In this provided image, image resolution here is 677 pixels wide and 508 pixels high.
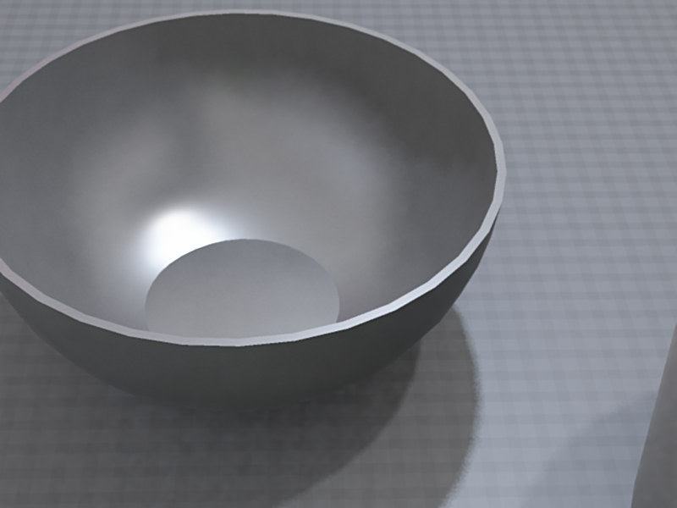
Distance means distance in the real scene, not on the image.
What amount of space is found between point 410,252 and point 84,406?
0.445 ft

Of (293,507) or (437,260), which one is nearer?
(293,507)

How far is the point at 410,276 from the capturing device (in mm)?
462

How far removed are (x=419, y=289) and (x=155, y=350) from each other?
8.2 cm

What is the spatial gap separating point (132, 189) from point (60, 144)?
36mm

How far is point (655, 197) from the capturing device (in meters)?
0.531

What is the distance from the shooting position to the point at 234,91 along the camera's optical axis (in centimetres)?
50.4

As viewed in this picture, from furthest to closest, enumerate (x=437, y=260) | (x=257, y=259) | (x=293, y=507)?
(x=257, y=259)
(x=437, y=260)
(x=293, y=507)

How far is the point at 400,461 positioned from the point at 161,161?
166 millimetres

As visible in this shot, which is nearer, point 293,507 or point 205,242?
point 293,507

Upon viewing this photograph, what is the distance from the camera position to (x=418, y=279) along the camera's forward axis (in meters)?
0.456

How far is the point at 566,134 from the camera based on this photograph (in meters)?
0.564

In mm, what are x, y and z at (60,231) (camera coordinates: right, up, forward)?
(-106, 9, 464)

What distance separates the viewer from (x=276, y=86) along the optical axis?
50.3 cm

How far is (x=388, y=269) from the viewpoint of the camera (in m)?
0.473

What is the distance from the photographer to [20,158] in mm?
453

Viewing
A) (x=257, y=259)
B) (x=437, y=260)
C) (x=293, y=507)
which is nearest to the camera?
(x=293, y=507)

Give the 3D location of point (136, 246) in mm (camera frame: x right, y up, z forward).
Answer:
(-81, 3, 487)

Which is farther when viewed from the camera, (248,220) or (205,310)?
(248,220)

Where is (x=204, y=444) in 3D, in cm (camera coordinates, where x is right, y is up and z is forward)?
(-4.7, -6.6, 42.4)

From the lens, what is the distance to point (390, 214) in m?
0.485

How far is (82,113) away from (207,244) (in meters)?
0.072

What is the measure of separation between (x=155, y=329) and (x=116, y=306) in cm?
1.8
